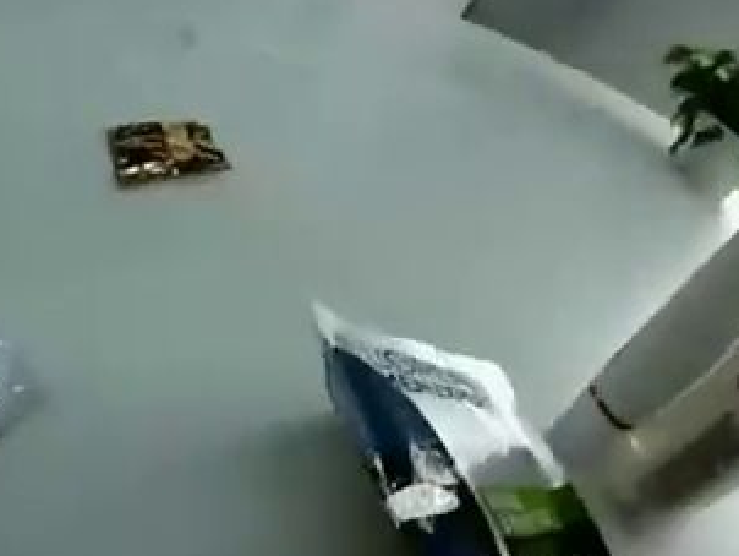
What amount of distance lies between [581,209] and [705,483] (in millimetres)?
311

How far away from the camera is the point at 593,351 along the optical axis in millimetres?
263

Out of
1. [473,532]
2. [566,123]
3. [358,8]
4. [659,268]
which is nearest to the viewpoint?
[473,532]

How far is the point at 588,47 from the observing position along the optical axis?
8.664 ft

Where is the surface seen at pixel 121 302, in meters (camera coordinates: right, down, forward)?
(-0.097, 0.005, 0.184)

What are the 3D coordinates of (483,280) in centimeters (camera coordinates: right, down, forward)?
(6.1, 0.1, 27.5)

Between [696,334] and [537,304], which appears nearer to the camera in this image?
[696,334]

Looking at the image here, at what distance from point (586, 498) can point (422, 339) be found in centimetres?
9.7

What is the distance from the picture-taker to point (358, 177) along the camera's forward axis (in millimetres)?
313

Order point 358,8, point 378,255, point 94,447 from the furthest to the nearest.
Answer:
point 358,8, point 378,255, point 94,447

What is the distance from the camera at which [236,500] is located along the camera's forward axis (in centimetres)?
14.2

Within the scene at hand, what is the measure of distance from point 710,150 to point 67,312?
0.960 metres

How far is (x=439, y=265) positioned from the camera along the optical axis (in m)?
0.270

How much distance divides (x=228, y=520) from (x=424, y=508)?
0.213ft

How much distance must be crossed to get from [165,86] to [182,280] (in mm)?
197

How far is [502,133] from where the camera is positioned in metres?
0.489

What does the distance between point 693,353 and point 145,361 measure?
189mm

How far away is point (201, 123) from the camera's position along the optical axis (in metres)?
0.298

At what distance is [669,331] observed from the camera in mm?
156

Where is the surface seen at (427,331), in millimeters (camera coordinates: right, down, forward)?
(25, 24, 228)

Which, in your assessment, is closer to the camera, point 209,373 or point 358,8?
point 209,373

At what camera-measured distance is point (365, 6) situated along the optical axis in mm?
764

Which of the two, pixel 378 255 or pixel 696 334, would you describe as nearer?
pixel 696 334
